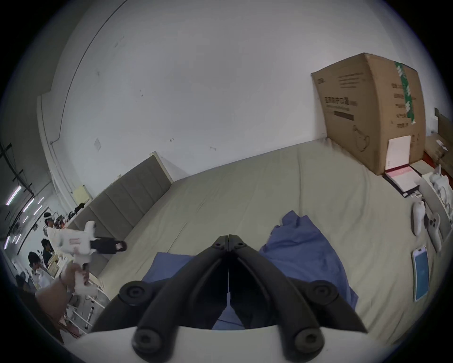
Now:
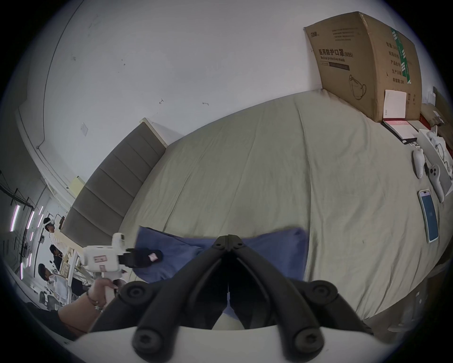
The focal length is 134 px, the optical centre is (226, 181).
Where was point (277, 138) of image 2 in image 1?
[274, 197]
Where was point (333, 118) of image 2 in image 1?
[333, 174]
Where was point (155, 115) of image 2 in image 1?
[165, 151]
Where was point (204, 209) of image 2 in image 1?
hidden
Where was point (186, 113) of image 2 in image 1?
[194, 154]
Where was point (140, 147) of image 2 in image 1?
[146, 179]
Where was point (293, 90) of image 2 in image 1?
[298, 139]
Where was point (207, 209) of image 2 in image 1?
hidden
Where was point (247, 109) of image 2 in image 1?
[252, 158]
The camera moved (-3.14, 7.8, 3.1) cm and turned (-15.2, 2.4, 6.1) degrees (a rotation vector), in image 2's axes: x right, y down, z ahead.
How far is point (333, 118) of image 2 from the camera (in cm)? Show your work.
In image 1: (333, 174)
Lens distortion: too large to triangulate
Depth ≈ 42.2 cm
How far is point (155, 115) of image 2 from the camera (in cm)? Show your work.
In image 1: (165, 151)
Lens distortion: too large to triangulate
Depth ≈ 103.7 cm
